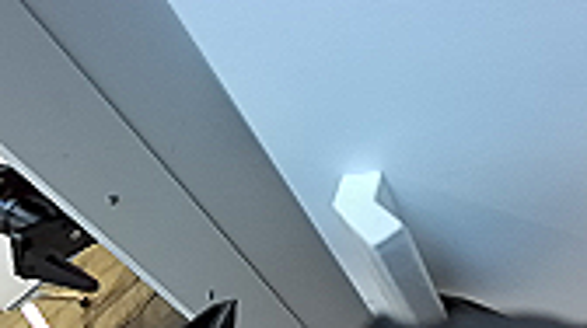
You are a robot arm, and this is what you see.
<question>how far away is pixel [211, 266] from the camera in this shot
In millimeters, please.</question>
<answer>around 375 millimeters</answer>
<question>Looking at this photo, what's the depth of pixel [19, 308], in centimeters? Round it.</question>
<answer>around 177 centimeters</answer>
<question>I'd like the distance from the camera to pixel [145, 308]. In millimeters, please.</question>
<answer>around 1866 millimeters</answer>
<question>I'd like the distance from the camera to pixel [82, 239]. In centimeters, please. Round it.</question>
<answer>around 33 centimeters</answer>
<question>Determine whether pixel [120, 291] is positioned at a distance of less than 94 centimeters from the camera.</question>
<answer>no</answer>
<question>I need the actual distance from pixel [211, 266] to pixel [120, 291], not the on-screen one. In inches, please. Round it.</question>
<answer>around 87 inches</answer>
